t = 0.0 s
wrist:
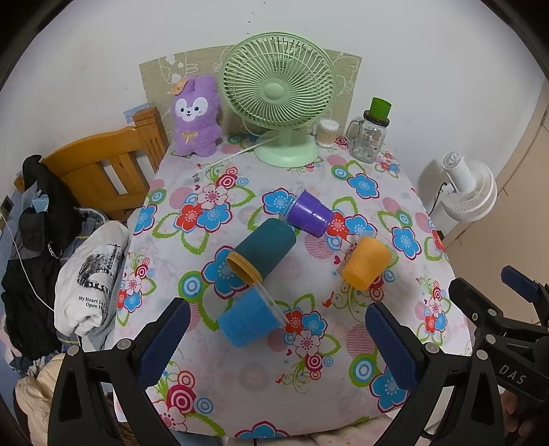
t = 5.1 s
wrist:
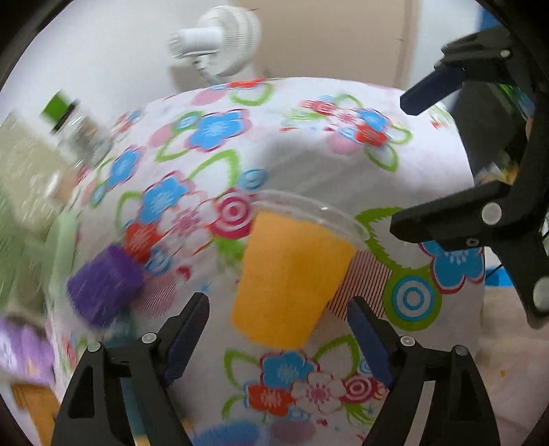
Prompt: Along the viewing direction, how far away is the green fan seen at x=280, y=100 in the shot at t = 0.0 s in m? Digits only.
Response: 0.316

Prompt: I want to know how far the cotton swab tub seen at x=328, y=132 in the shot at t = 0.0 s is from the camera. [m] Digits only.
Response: 0.521

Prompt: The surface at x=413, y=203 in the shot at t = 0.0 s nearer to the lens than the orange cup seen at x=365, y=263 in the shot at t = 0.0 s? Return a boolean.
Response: false

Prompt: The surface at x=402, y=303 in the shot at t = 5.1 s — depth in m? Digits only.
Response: 0.141

